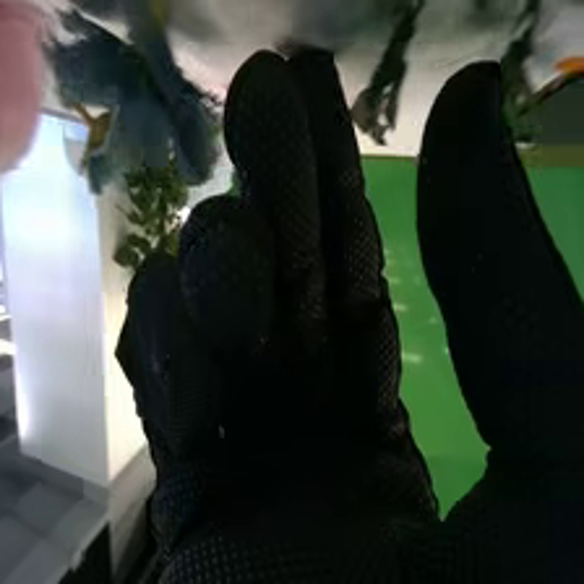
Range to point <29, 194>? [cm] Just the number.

251.2

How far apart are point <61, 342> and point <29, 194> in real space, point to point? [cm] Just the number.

76.0

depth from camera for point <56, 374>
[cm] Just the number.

264.6

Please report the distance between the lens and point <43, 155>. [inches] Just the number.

97.0

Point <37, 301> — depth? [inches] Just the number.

102.2

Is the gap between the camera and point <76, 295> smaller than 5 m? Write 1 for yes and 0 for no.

1

